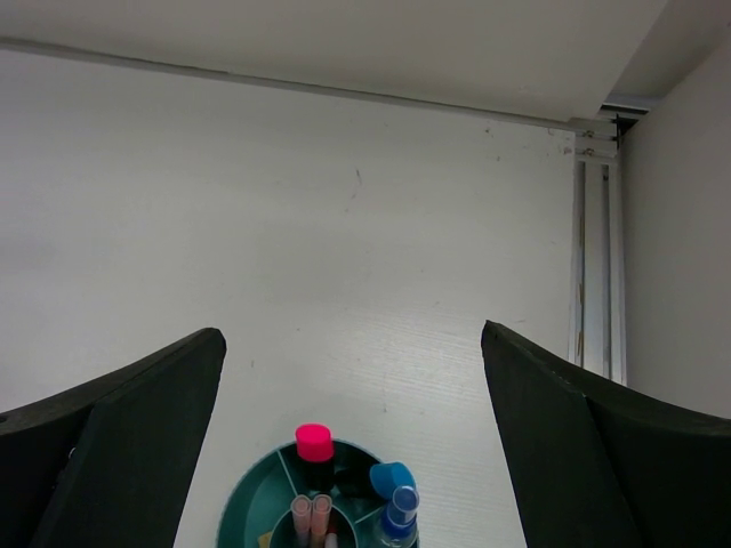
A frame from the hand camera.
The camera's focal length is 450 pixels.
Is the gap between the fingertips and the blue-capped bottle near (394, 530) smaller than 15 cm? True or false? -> False.
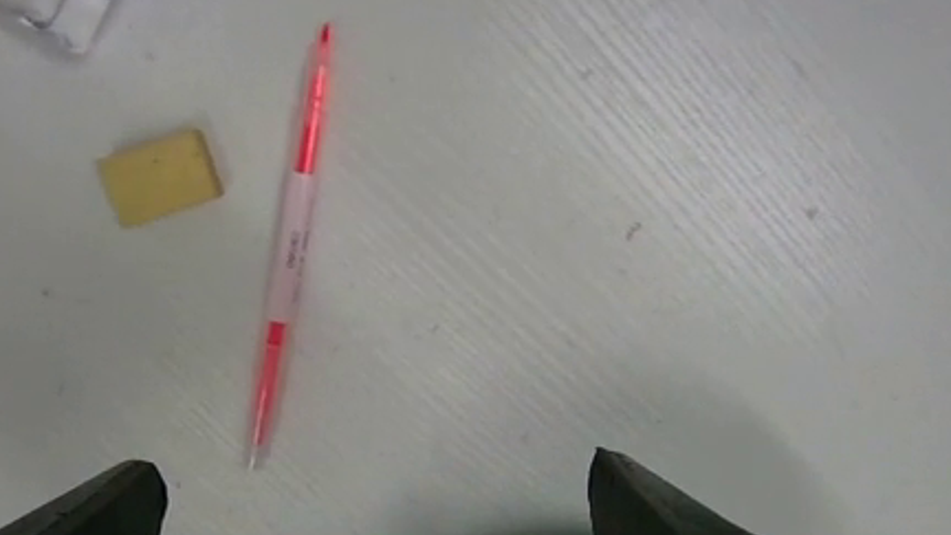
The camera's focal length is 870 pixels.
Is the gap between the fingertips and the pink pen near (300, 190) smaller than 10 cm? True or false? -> False.
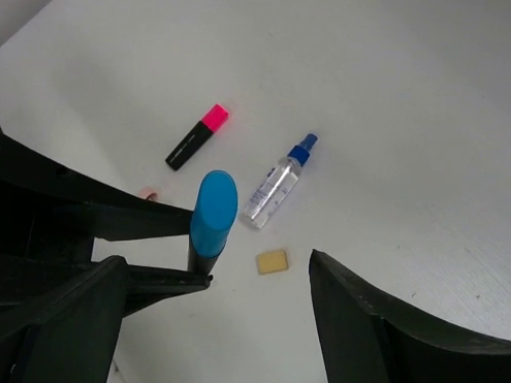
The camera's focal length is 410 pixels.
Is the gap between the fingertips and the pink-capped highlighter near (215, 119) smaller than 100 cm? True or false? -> True.
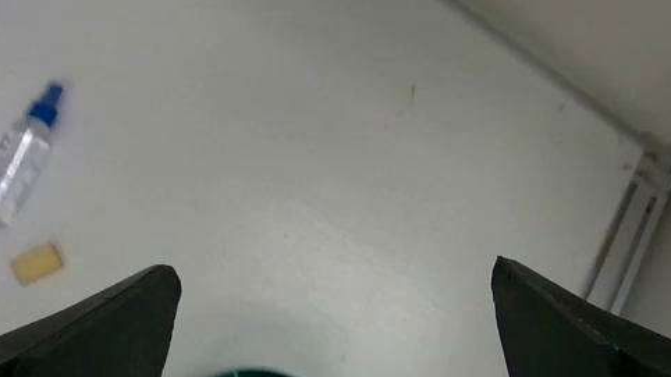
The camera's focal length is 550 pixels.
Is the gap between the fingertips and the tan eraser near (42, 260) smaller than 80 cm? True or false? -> True.
